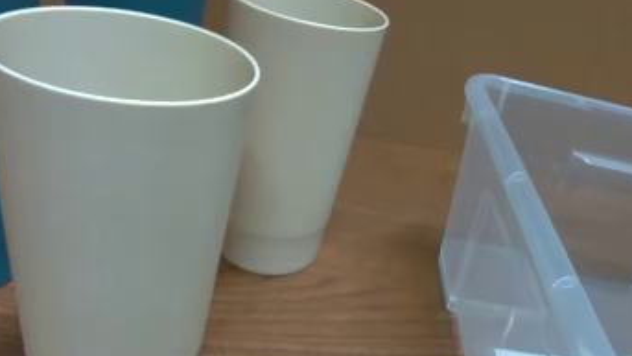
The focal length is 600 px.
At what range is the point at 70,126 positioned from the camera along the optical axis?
0.193 metres

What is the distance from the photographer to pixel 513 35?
56.4 centimetres

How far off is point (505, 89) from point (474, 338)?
0.541 ft

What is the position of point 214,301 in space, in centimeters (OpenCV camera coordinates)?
(-5.8, 7.3, 36.2)

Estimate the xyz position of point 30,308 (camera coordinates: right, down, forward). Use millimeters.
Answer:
(-108, 51, 245)

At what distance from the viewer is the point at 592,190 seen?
1.367 feet

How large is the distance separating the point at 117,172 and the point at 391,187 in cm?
35.3

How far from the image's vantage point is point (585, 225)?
1.408 ft

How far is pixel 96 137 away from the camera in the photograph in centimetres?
19.4

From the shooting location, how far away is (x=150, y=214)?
0.213 meters

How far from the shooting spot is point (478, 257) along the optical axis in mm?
334

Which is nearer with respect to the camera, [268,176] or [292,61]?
[292,61]

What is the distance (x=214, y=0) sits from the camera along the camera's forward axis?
0.582m

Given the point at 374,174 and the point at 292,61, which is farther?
the point at 374,174

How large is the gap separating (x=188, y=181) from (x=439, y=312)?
229 millimetres

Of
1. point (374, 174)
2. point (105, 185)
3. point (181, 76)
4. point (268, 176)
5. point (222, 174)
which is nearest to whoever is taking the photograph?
point (105, 185)

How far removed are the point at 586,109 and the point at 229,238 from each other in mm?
255

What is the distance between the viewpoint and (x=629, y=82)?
569 mm

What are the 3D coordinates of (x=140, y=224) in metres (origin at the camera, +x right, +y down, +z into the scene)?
(-0.059, 0.016, 0.215)

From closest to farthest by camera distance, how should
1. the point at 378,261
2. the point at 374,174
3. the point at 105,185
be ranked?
the point at 105,185 < the point at 378,261 < the point at 374,174

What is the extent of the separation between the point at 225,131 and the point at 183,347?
0.107 m
